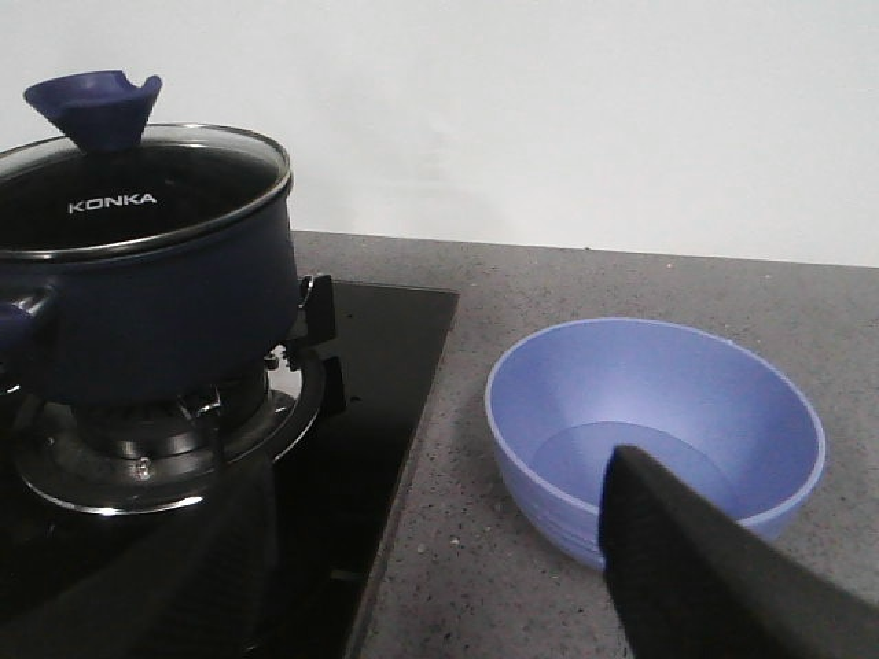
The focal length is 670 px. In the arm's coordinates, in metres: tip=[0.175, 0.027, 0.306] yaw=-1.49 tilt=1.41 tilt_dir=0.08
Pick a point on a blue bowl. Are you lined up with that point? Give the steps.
Blue bowl: pixel (658, 433)
Where the gripper would land if lowered vertically: below the picture
Gap right in the picture ≈ 0.117 m
Gap up in the picture ≈ 0.211 m
Picture right, in the arm's axes = (cos(yaw), sin(yaw)) = (cos(-1.49), sin(-1.49)) = (0.081, -0.997)
Picture up, in the arm's axes = (-sin(yaw), cos(yaw)) = (0.997, 0.081)
Move = gap right × picture right + gap up × picture up = 0.117 × (0.081, -0.997) + 0.211 × (0.997, 0.081) = (0.220, -0.100) m
Goal = tip + move = (0.175, 0.027) + (0.220, -0.100) = (0.395, -0.073) m
Length of the move = √(0.220² + (-0.100)²) = 0.242 m
Lined up (within 0.02 m)? 0.242 ≥ 0.02, so no
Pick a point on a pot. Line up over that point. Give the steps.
Pot: pixel (144, 309)
Where the gripper would land if lowered vertically: below the picture
Gap right in the picture ≈ -0.131 m
Gap up in the picture ≈ 0.176 m
Picture right, in the arm's axes = (cos(yaw), sin(yaw)) = (cos(-1.49), sin(-1.49)) = (0.081, -0.997)
Picture up, in the arm's axes = (-sin(yaw), cos(yaw)) = (0.997, 0.081)
Move = gap right × picture right + gap up × picture up = -0.131 × (0.081, -0.997) + 0.176 × (0.997, 0.081) = (0.165, 0.145) m
Goal = tip + move = (0.175, 0.027) + (0.165, 0.145) = (0.340, 0.172) m
Length of the move = √(0.165² + 0.145²) = 0.220 m
Lined up before moving (within 0.02 m)? 0.220 ≥ 0.02, so no
